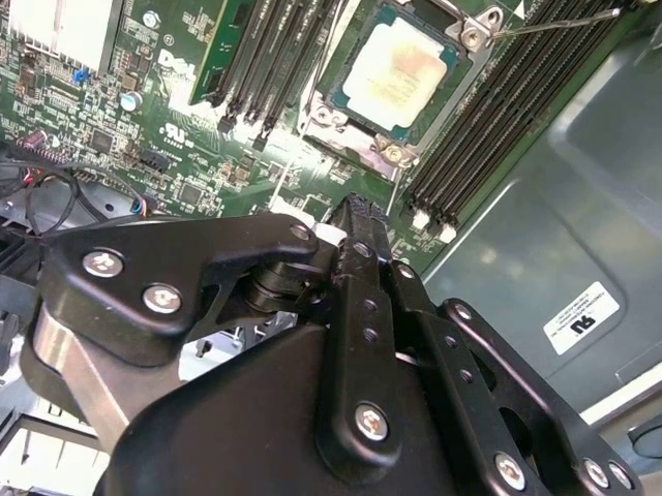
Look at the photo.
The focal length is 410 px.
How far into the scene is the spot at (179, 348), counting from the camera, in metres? 0.071 metres
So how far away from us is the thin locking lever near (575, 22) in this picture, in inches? 7.7 inches
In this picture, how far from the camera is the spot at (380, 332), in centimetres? 8.5 centimetres
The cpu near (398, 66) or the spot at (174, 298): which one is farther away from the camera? the cpu near (398, 66)
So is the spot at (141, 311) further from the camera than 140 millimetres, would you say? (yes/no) no
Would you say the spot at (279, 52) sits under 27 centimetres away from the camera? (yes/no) yes
